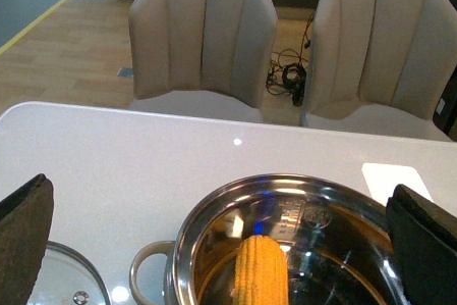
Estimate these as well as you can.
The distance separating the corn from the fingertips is 11.6 inches.
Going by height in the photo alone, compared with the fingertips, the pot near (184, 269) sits lower.
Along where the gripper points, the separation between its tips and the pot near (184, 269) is 6.0 inches.
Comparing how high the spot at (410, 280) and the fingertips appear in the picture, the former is lower.
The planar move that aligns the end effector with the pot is 0.2 inches to the left and 8.8 inches down.
